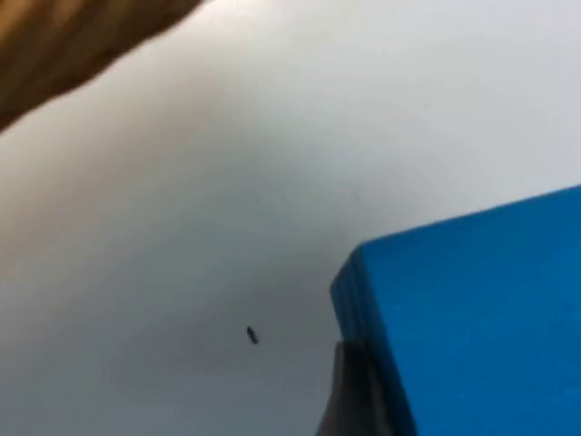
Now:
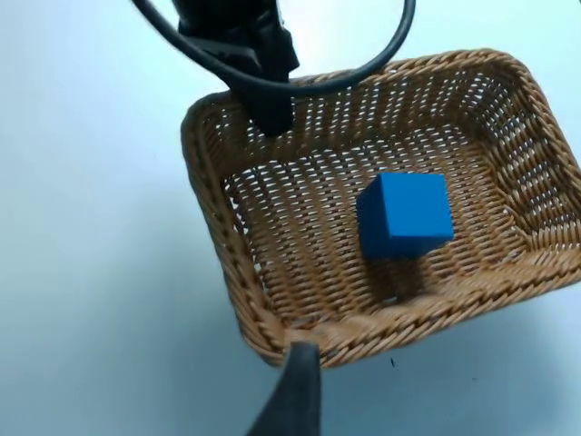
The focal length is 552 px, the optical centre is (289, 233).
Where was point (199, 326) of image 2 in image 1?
out of view
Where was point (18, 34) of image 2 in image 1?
out of view
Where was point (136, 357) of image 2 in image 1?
out of view
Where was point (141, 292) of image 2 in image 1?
out of view
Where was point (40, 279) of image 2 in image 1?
out of view
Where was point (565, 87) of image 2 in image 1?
out of view
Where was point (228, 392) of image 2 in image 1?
out of view
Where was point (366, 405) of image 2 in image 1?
out of view
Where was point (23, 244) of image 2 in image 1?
out of view
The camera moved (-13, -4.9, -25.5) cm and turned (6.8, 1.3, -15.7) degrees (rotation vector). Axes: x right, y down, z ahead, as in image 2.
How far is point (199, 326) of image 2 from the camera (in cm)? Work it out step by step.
Match in image 1: out of view, so can't triangulate
Estimated depth ≈ 45.2 cm
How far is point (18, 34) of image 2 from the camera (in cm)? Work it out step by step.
Match in image 1: out of view, so can't triangulate
Estimated depth ≈ 52.7 cm
